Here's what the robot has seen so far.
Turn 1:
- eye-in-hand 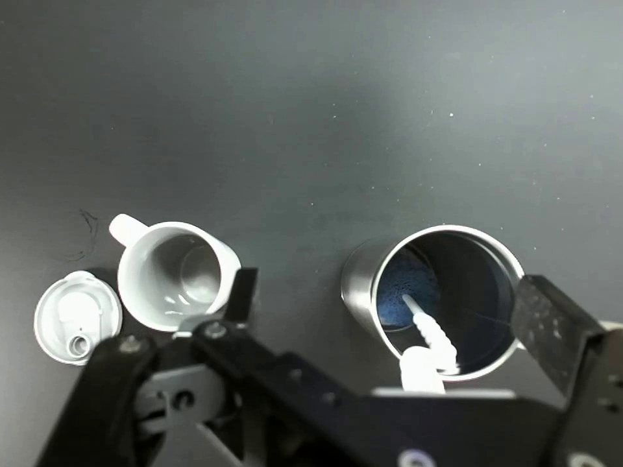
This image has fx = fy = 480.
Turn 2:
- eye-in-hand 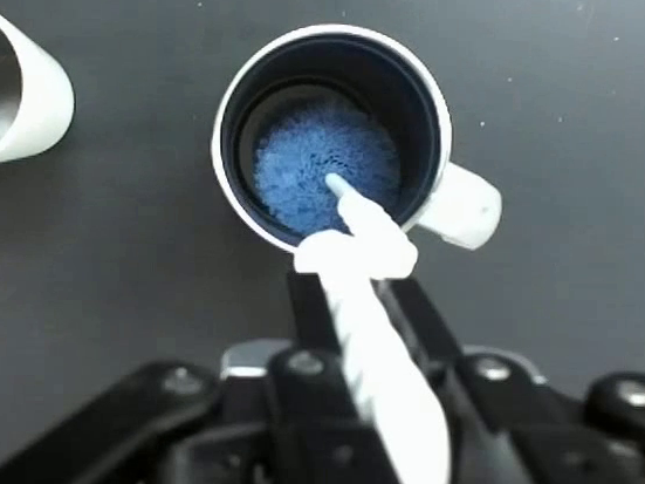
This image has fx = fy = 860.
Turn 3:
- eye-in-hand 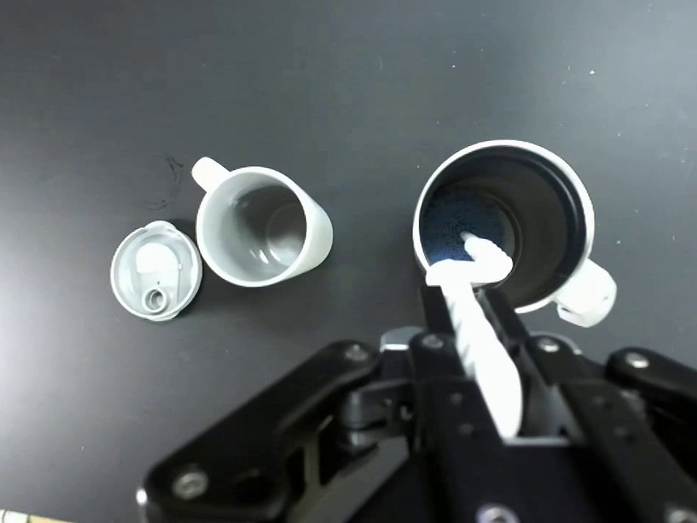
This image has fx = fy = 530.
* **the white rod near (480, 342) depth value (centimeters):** 13.6
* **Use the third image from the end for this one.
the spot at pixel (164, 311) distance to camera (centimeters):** 40.1
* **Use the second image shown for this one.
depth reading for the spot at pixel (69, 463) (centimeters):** 10.0
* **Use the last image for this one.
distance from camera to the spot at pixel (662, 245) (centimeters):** 45.9
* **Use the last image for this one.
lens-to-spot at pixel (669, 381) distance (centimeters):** 11.0
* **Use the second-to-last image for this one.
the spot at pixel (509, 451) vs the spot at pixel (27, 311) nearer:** spot at pixel (509, 451)
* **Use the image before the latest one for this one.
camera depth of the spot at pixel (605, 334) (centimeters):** 56.8
